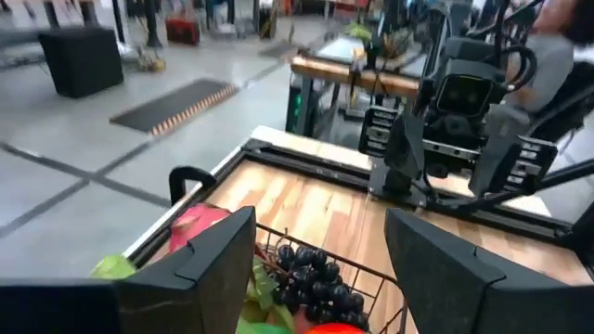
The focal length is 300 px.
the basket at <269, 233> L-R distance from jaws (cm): left 6
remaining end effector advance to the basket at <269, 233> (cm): 35
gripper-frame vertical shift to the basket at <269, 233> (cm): down 22
